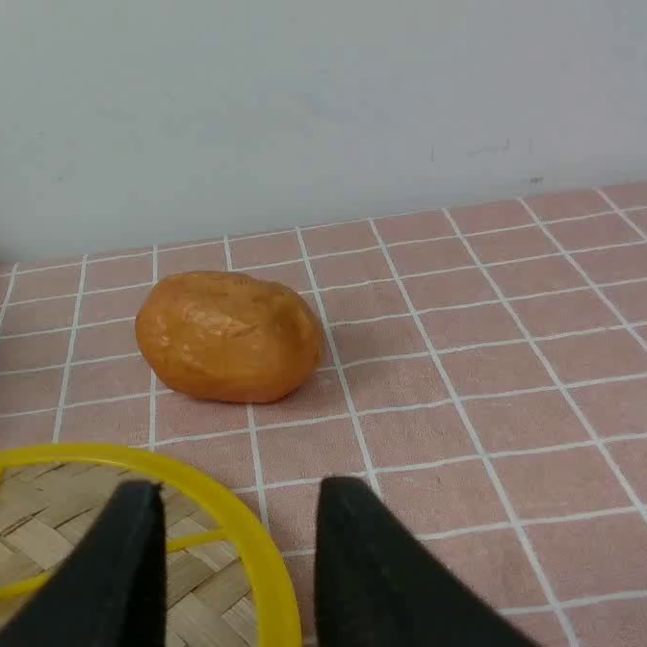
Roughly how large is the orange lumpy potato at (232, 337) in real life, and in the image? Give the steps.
Real size ~ 9.4 cm
Endpoints: (135, 327), (325, 347)
Size in the image = sqrt((325 - 135)**2 + (347 - 327)**2) = 191 px
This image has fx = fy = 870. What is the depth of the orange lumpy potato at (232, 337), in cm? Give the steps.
Depth = focal length * real size / size in the image = 870 * 9.4 / 191 = 42.8 cm
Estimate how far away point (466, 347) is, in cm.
44.9
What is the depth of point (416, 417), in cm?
40.7
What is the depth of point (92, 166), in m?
0.578
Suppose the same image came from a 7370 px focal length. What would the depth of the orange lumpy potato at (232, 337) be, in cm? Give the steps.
Depth = focal length * real size / size in the image = 7370 * 9.4 / 191 = 362.7 cm
